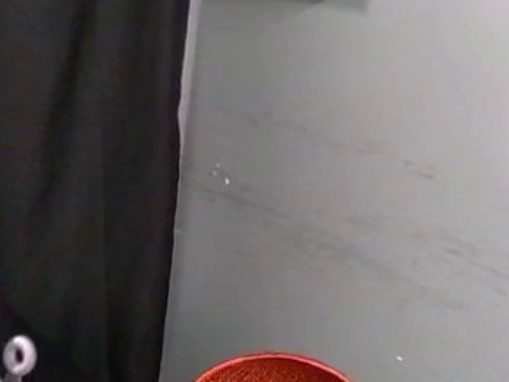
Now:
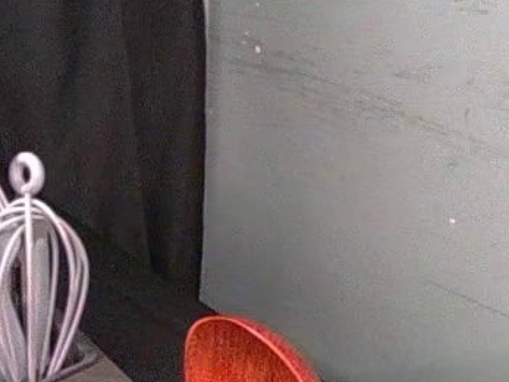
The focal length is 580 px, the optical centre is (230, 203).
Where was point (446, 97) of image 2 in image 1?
[396, 246]
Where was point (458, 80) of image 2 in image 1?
[406, 231]
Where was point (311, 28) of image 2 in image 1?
[277, 169]
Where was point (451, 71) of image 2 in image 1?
[400, 223]
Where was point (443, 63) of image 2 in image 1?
[394, 216]
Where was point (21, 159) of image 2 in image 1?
[16, 342]
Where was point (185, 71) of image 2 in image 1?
[158, 194]
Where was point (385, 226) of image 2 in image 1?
[337, 358]
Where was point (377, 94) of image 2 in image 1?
[334, 235]
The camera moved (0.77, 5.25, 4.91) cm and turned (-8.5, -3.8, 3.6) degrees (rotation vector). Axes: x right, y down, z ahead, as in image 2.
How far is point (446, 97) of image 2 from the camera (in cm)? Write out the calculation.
Match in image 1: (396, 246)
Lens distortion: small
Corrected for the turn = (396, 246) rotated by (8.5, 3.8, -3.6) degrees = (438, 148)
Shift in y = 148 - 97 = 51 px
Pixels from centre = 148 - 203 = -55 px
Depth = (focal length × move down - pixels from centre × move ahead) / shift = (580 × 5.25 - (-55) × 4.91) / 51 = (3045 - (-270.05)) / 51 = 3315.05 / 51 = 65.0 cm
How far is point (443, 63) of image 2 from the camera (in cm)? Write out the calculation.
Match in image 1: (394, 216)
Lens distortion: small
Corrected for the turn = (394, 216) rotated by (8.5, 3.8, -3.6) degrees = (436, 117)
Shift in y = 117 - 63 = 54 px
Pixels from centre = 117 - 203 = -86 px
Depth = (focal length × move down - pixels from centre × move ahead) / shift = (580 × 5.25 - (-86) × 4.91) / 54 = (3045 - (-422.26)) / 54 = 3467.26 / 54 = 64.2 cm
